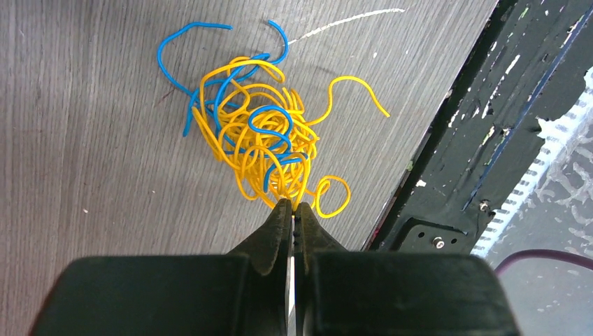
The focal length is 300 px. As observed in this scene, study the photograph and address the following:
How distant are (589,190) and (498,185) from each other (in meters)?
0.119

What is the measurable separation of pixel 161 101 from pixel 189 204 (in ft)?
0.242

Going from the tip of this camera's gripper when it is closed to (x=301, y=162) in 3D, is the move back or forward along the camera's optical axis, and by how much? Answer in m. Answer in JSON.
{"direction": "forward", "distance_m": 0.027}

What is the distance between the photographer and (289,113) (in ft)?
0.588

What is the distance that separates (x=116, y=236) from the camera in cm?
21.3

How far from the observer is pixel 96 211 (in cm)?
20.1

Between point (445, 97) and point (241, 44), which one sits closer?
point (241, 44)

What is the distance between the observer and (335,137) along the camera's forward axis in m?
0.218

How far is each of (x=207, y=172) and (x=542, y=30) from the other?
0.855 feet

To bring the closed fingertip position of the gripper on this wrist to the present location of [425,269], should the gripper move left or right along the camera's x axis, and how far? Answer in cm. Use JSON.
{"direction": "right", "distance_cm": 1.7}

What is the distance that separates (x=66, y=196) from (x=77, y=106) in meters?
0.062

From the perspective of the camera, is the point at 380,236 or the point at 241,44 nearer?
the point at 241,44

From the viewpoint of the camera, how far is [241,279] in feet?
0.117

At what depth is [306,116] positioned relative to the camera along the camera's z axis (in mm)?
206

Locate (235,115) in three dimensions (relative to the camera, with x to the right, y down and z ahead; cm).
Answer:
(-3.6, -3.2, 17.7)

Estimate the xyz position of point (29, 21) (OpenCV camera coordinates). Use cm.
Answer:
(-13.4, -7.5, 15.1)

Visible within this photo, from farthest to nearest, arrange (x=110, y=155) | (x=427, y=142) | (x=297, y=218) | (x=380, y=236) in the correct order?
1. (x=380, y=236)
2. (x=427, y=142)
3. (x=110, y=155)
4. (x=297, y=218)

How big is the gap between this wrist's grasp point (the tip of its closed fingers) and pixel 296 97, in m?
0.080

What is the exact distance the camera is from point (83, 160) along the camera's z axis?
18.6cm

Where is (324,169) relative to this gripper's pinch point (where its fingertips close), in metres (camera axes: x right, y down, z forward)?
(0.023, -0.018, 0.078)

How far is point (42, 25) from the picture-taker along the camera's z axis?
15.2 cm

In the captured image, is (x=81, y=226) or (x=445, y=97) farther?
(x=445, y=97)

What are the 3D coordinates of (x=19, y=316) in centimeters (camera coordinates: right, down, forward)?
(-20.6, 10.9, 22.4)

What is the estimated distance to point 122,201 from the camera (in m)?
0.203

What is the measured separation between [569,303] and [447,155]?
33.7 cm

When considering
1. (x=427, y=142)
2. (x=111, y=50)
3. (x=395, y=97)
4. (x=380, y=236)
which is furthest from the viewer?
(x=380, y=236)

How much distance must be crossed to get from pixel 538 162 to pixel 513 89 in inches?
3.30
